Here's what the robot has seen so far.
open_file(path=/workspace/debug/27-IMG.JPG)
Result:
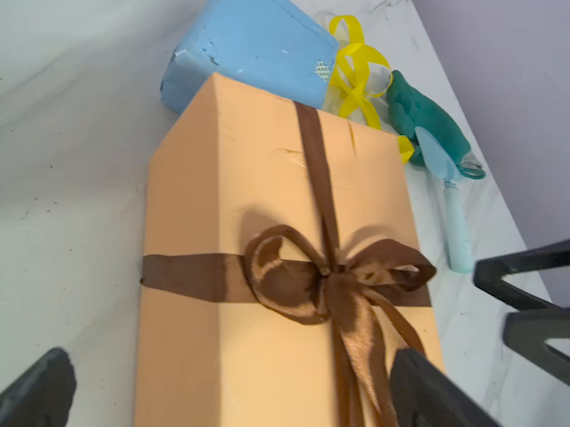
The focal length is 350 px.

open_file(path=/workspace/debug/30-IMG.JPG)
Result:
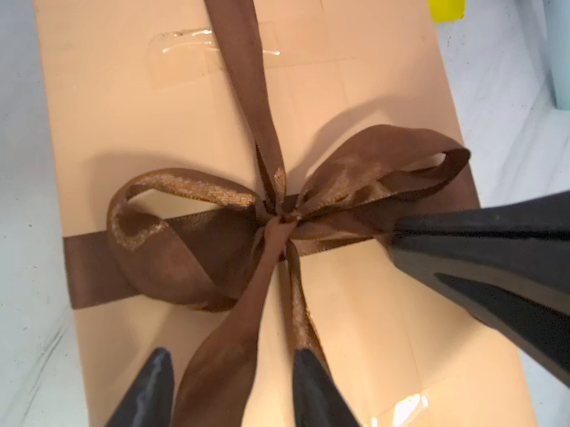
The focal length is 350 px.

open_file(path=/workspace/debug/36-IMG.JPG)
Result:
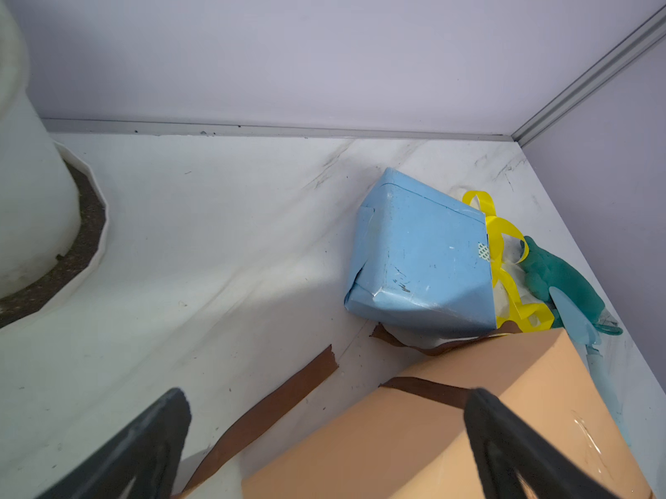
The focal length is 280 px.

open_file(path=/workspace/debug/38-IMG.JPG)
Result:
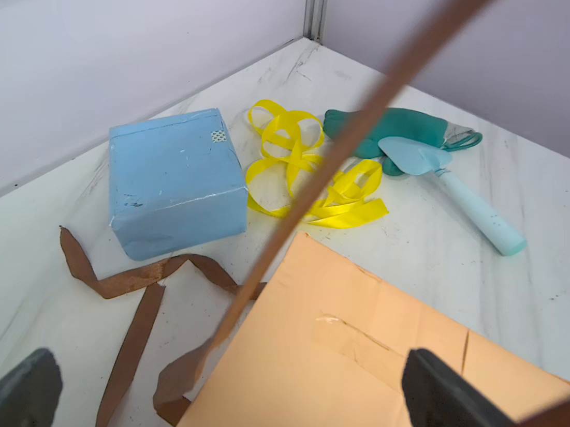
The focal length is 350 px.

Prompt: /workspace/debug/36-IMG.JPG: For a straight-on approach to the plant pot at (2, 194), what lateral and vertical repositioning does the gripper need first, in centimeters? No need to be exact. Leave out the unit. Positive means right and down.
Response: [-17, -4]

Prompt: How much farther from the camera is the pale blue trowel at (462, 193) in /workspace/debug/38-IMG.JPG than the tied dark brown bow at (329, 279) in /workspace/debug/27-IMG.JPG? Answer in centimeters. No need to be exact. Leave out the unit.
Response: 21

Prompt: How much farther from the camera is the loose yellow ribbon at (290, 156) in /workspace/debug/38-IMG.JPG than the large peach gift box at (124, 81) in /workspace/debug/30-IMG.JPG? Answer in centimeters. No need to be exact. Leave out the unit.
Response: 35

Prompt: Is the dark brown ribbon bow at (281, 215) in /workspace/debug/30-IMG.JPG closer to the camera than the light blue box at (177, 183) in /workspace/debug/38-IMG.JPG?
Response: yes

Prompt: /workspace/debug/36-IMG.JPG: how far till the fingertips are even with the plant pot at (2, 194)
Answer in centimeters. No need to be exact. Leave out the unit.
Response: 8

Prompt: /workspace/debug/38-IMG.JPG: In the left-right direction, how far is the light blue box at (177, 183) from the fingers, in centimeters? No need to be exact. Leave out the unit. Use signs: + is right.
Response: -6

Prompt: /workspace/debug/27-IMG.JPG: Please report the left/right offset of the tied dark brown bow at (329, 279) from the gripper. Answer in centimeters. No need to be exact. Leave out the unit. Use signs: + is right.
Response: +5

